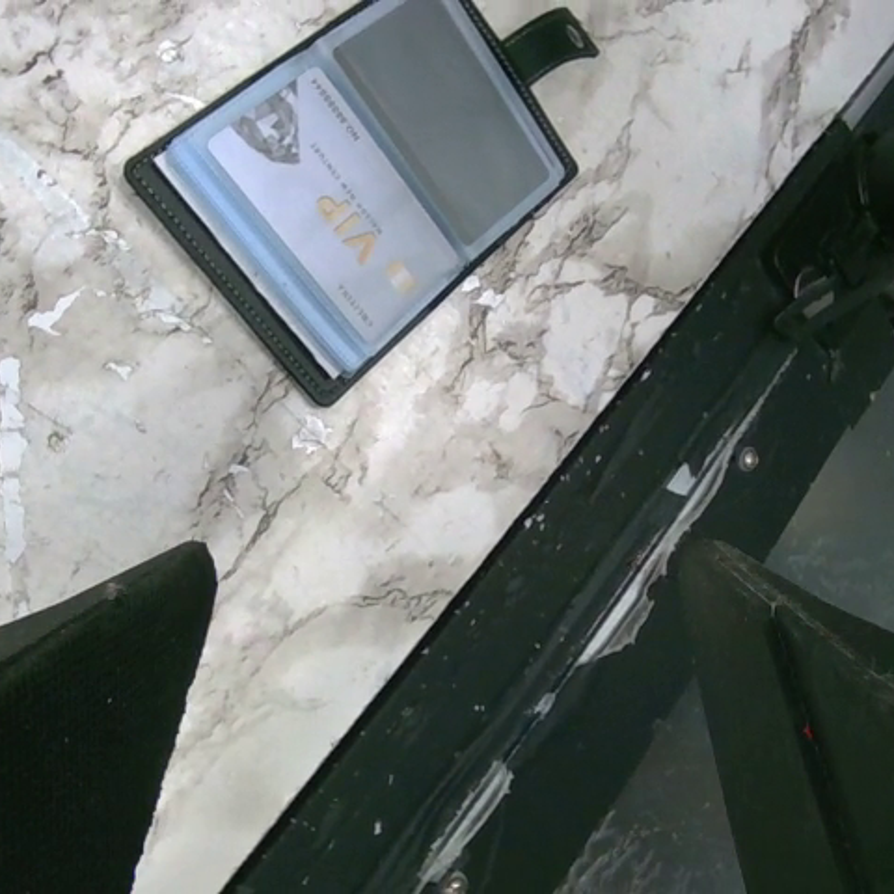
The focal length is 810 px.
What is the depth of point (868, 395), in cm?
45.6
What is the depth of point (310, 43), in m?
0.287
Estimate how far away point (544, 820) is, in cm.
34.8
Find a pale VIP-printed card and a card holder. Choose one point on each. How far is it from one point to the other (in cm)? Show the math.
Pale VIP-printed card: at (300, 157), depth ≈ 28.0 cm
Card holder: at (343, 185), depth ≈ 28.8 cm
Gap in the image plane ≈ 1.5 cm
Depth gap = 28.8 - 28.0 = 0.8 cm
Straight-line distance = √(gap in the image plane² + depth gap²) = √(1.5² + 0.8²) = 1.7 cm
